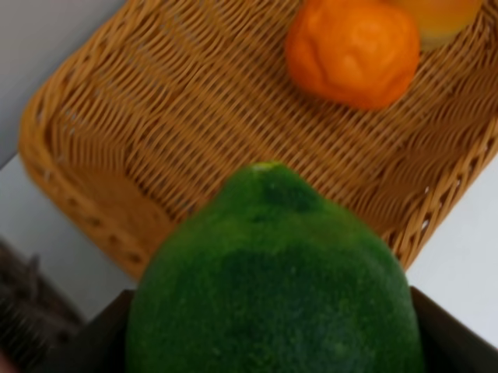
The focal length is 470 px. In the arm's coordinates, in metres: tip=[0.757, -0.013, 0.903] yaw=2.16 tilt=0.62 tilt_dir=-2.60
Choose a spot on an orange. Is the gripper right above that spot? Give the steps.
Orange: at (355, 50)
Spot straight below the gripper: (266, 303)
Gap right in the picture ≈ 0.046 m
Gap up in the picture ≈ 0.111 m
Picture right, in the arm's axes = (cos(yaw), sin(yaw)) = (cos(2.16), sin(2.16)) = (-0.556, 0.831)
Picture up, in the arm's axes = (-sin(yaw), cos(yaw)) = (-0.831, -0.556)
Move = gap right × picture right + gap up × picture up = 0.046 × (-0.556, 0.831) + 0.111 × (-0.831, -0.556) = (-0.118, -0.023) m
Target = tip + move = (0.757, -0.013) + (-0.118, -0.023) = (0.639, -0.036) m
Distance to move = √((-0.118)² + (-0.023)²) = 0.120 m
Lined up (within 0.02 m)? 0.120 ≥ 0.02, so no
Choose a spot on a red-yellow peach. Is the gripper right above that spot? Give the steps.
Red-yellow peach: at (436, 12)
Spot straight below the gripper: (266, 303)
Gap right in the picture ≈ 0.096 m
Gap up in the picture ≈ 0.145 m
Picture right, in the arm's axes = (cos(yaw), sin(yaw)) = (cos(2.16), sin(2.16)) = (-0.556, 0.831)
Picture up, in the arm's axes = (-sin(yaw), cos(yaw)) = (-0.831, -0.556)
Move = gap right × picture right + gap up × picture up = 0.096 × (-0.556, 0.831) + 0.145 × (-0.831, -0.556) = (-0.174, -0.001) m
Target = tip + move = (0.757, -0.013) + (-0.174, -0.001) = (0.583, -0.014) m
Distance to move = √((-0.174)² + (-0.001)²) = 0.174 m
Lined up (within 0.02 m)? 0.174 ≥ 0.02, so no
